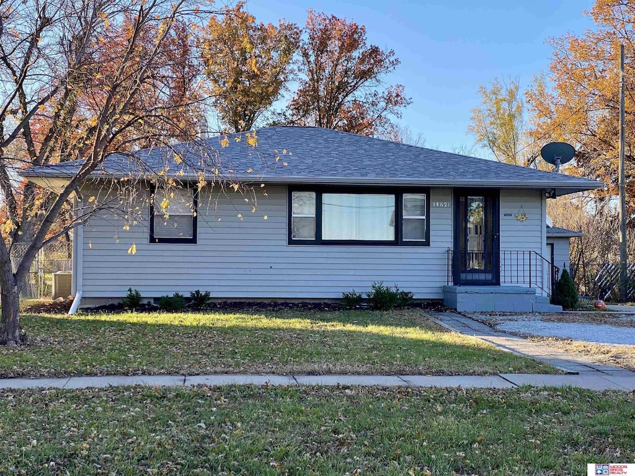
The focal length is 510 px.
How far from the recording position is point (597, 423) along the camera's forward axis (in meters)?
3.94

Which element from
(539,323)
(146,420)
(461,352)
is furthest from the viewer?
(539,323)

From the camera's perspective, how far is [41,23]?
6.93m

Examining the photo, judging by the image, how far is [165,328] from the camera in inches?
319

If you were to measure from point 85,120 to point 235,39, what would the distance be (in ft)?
9.74

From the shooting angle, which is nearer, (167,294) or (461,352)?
(461,352)

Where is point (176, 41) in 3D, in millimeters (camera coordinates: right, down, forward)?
(-1911, -2668, 6934)

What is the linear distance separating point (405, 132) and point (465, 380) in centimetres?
2704

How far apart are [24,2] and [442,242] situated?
8833 millimetres

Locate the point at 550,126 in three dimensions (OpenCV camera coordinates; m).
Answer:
(10.55, -5.04, 23.19)

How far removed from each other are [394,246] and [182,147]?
5.03 metres

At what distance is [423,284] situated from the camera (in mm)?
11523

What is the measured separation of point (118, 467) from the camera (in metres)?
3.05

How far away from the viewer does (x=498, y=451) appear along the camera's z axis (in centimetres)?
341

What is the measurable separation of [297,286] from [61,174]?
531cm

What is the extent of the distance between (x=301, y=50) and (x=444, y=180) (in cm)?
1798

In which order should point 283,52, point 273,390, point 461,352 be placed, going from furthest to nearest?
point 283,52 > point 461,352 > point 273,390

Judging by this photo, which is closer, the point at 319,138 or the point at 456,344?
the point at 456,344

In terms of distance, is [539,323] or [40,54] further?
[539,323]

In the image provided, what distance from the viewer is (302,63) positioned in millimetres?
26359

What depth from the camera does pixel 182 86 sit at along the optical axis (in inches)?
301

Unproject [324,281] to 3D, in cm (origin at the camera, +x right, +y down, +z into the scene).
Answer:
(16, 98, 1141)

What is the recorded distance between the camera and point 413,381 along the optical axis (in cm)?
518
